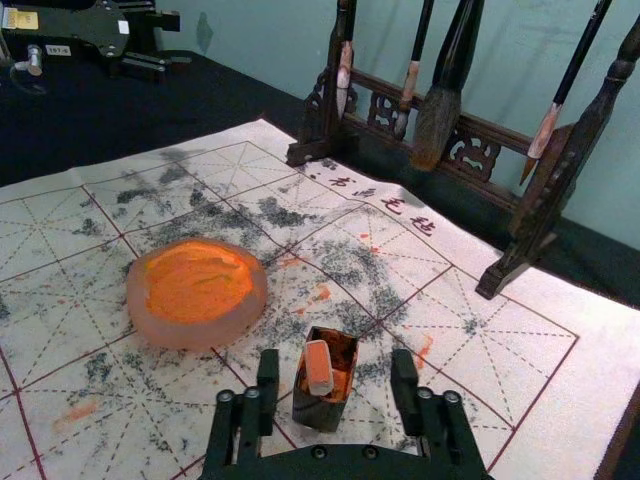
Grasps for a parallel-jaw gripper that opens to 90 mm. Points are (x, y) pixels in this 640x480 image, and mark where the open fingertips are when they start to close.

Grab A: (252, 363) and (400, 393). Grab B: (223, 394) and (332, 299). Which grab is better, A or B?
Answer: A

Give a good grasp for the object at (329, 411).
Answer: [[278, 362], [374, 384]]

